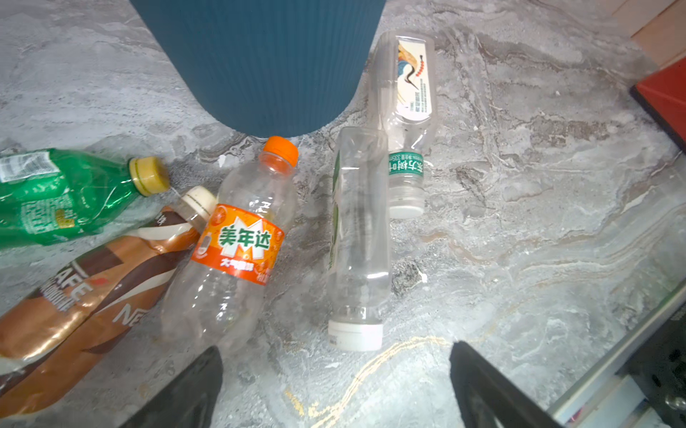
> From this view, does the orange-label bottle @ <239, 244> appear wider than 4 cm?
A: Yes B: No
A
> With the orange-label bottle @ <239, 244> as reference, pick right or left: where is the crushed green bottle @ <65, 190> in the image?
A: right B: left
B
